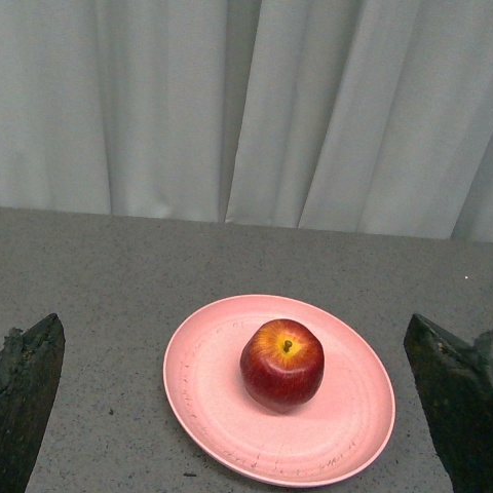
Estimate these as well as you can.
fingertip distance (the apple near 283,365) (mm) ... 287
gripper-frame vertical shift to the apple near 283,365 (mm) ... 204 down
